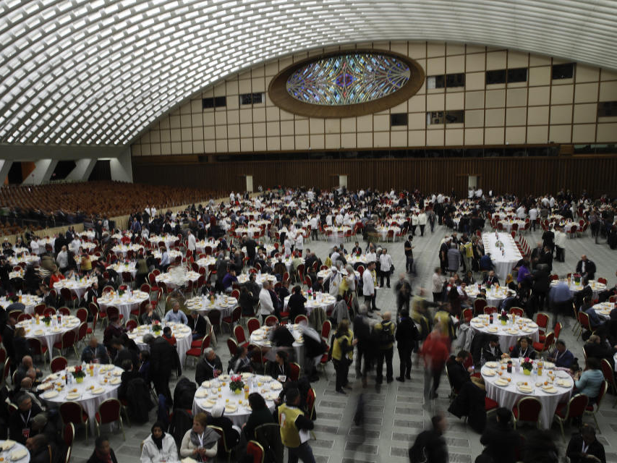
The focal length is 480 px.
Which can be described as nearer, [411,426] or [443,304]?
[411,426]

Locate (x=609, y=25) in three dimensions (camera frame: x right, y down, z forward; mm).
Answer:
(12057, -8251, 19395)

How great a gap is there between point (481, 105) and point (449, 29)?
20.0 feet

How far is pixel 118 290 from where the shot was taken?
38.3ft

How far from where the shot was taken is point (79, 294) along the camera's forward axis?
12456mm

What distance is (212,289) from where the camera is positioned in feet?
39.9

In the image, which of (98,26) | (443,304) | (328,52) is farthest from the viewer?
(328,52)

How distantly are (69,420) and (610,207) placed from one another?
27.1 metres

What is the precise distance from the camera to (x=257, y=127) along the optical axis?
39.5 m

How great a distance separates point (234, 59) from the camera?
118 ft

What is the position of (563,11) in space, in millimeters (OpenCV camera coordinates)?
(10364, -8947, 19610)

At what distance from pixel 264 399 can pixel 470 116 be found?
31.3m

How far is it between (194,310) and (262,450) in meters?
5.78

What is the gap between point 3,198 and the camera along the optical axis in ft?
103

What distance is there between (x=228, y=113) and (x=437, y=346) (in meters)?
36.8

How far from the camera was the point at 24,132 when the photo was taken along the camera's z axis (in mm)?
33835

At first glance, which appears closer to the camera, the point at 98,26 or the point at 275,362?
the point at 275,362

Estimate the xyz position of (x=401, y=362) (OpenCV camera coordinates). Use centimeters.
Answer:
(164, 233, 850)

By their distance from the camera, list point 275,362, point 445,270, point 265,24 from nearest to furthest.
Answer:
point 275,362, point 445,270, point 265,24

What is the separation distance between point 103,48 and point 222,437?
26752mm

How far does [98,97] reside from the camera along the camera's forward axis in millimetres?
33945

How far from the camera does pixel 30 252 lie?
1765cm

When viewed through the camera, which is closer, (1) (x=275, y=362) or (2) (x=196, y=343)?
(1) (x=275, y=362)
